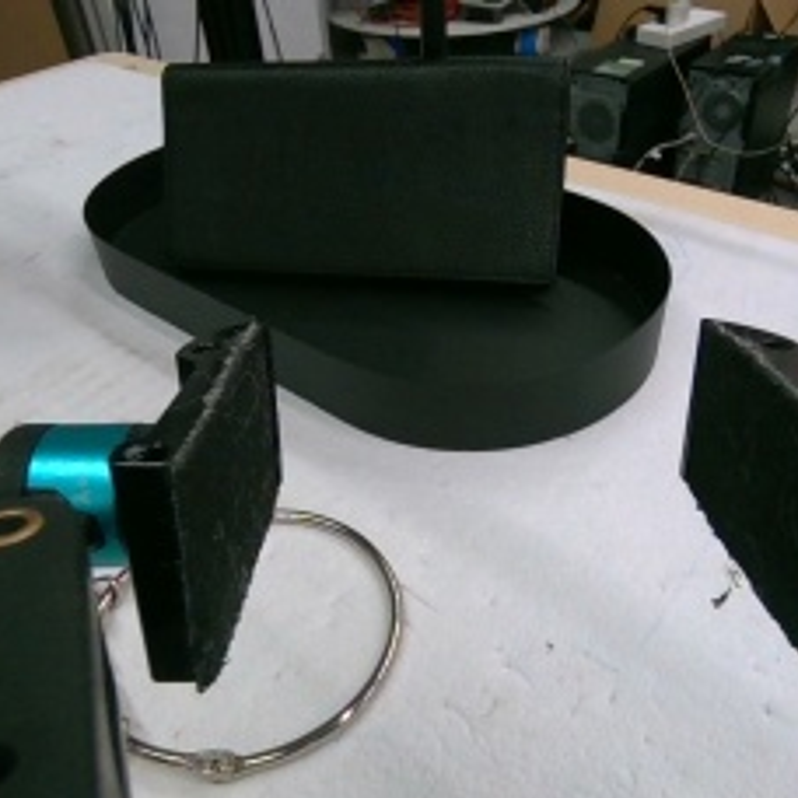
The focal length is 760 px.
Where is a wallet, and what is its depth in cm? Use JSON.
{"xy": [369, 169], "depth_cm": 33.4}
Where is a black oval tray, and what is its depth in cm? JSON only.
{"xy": [481, 358], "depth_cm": 30.5}
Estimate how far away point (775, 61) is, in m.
1.537
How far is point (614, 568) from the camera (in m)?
0.223
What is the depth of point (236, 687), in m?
0.200
